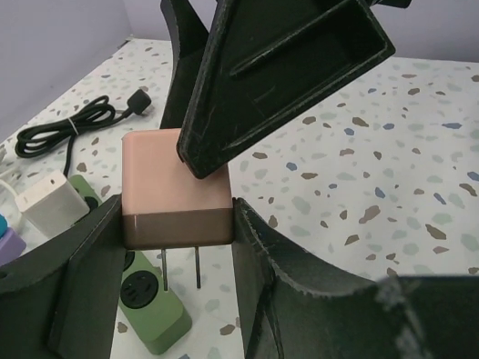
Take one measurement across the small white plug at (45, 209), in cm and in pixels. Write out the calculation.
Physical span ≈ 5.5 cm
Edges: (30, 222), (73, 187)
Span in the image = √((73 − 30)² + (222 − 187)²) = 55 px
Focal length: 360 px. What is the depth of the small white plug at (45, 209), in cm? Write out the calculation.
Distance from the camera = focal length × physical span / span in the image = 360 × 5.5 / 55 = 36.0 cm
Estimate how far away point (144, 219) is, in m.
0.124
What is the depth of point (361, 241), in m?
0.353
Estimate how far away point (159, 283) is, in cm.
32.9
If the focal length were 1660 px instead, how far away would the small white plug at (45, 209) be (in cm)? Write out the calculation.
Distance from the camera = focal length × physical span / span in the image = 1660 × 5.5 / 55 = 166.0 cm
